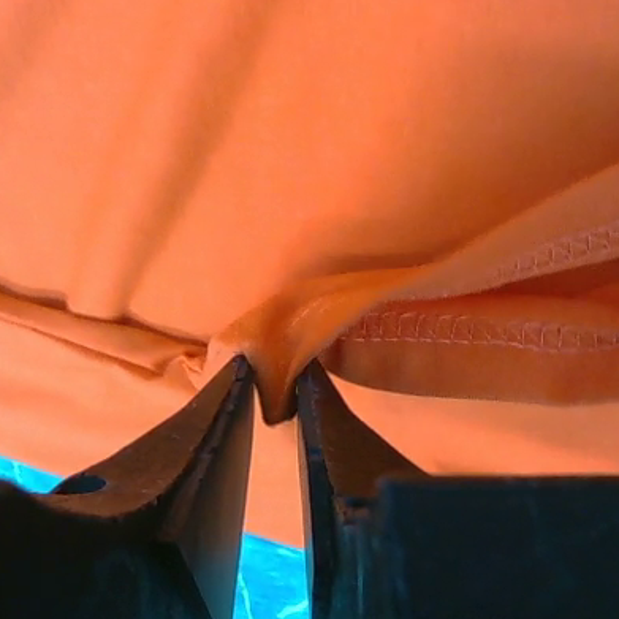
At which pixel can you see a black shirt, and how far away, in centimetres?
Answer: not in frame
